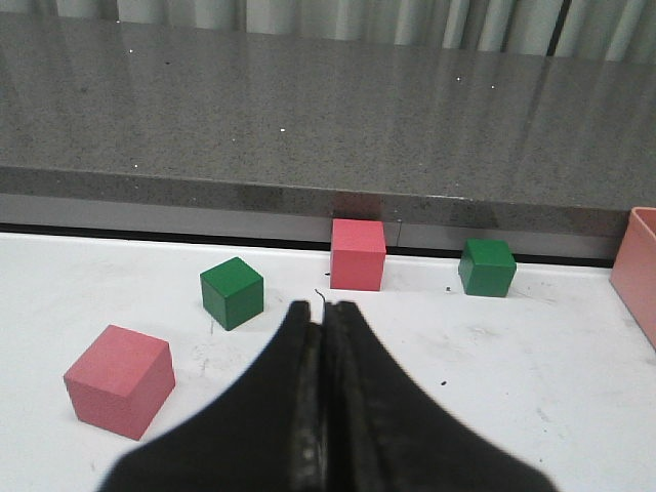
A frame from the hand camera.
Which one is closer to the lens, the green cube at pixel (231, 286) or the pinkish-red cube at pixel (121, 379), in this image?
The pinkish-red cube is the nearer one.
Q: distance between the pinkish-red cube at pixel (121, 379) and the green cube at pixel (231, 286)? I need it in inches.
The distance is about 5.6 inches.
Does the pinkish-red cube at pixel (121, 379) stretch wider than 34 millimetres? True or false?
True
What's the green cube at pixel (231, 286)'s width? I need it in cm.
Approximately 7.0 centimetres.
